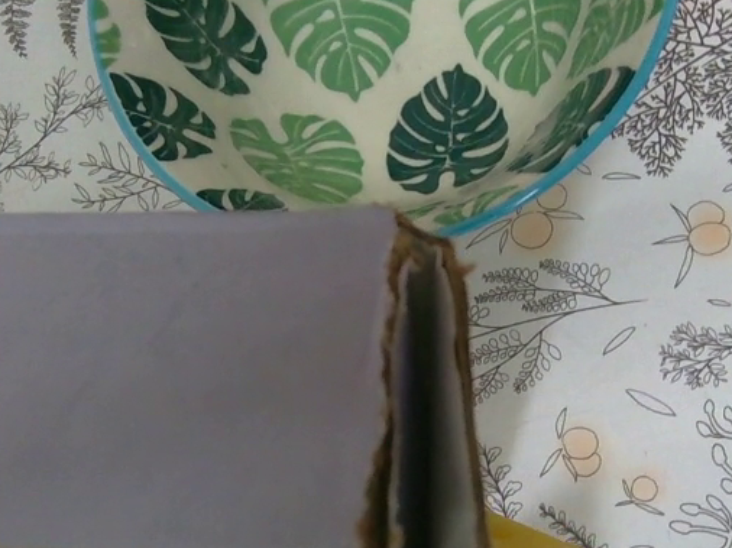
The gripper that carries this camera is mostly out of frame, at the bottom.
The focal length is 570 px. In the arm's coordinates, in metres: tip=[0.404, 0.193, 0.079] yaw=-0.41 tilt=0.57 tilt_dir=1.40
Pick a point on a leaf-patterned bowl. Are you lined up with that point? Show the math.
Leaf-patterned bowl: pixel (378, 91)
Going straight down, the gripper lands at: (465, 476)
Offset right in the picture ≈ -0.020 m
Offset up in the picture ≈ 0.107 m
Picture right, in the arm's axes = (cos(yaw), sin(yaw)) = (cos(-0.41), sin(-0.41)) = (0.917, -0.399)
Picture up, in the arm's axes = (-sin(yaw), cos(yaw)) = (0.399, 0.917)
Move = offset right × picture right + offset up × picture up = -0.020 × (0.917, -0.399) + 0.107 × (0.399, 0.917) = (0.024, 0.106) m
Target = tip + move = (0.404, 0.193) + (0.024, 0.106) = (0.428, 0.299) m
Length of the move = √(0.024² + 0.106²) = 0.109 m
Lined up (within 0.02 m)? 0.109 ≥ 0.02, so no
